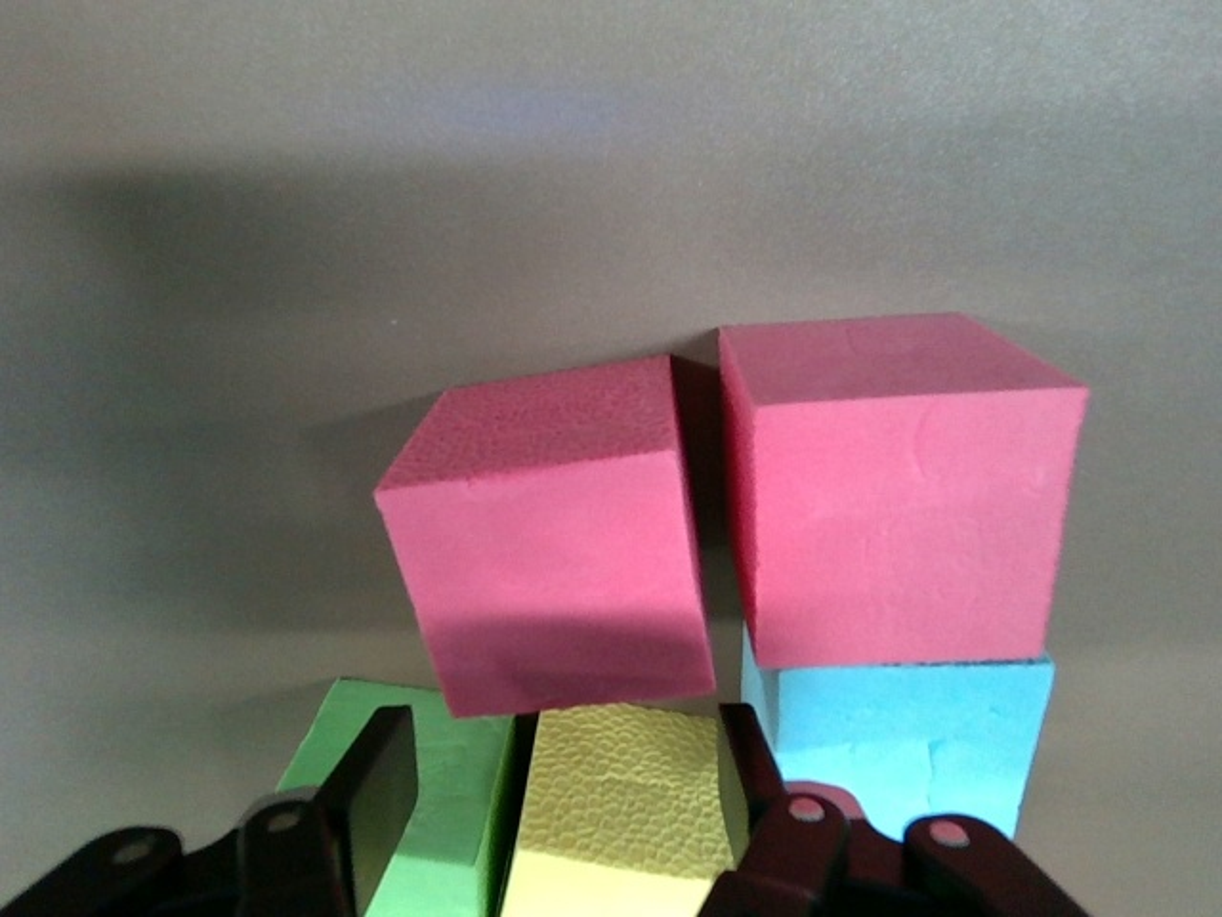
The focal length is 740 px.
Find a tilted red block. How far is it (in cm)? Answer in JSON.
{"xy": [545, 554], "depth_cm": 14.2}
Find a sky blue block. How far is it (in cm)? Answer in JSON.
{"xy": [898, 734], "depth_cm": 16.4}
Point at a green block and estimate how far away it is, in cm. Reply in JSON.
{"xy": [455, 788], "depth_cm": 20.8}
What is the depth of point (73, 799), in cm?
27.1
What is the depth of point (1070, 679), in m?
0.227
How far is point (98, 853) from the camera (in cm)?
10.1
